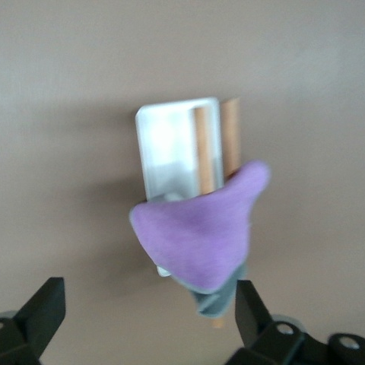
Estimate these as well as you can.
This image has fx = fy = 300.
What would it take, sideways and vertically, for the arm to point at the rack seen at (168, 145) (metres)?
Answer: 0.007 m to the right, 0.095 m up
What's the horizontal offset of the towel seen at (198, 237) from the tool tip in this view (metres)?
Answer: 0.038 m to the right
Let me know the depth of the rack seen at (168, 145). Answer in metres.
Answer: 0.381 m
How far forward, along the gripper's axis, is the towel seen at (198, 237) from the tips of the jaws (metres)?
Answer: 0.128 m
